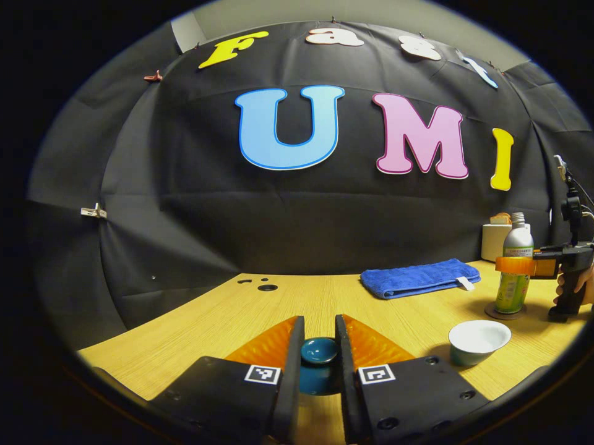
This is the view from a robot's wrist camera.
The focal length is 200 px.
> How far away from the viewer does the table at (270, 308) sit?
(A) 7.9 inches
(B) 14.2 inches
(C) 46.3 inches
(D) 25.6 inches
B
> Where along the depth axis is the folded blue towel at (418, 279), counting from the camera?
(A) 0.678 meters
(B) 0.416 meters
B
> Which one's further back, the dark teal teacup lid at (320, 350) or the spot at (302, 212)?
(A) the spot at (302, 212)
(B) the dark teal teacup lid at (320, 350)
A
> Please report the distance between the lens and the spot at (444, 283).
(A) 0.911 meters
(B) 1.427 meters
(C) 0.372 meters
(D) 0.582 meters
C
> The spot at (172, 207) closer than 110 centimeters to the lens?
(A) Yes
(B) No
A
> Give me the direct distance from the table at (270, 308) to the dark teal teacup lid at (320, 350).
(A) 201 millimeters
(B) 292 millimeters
B
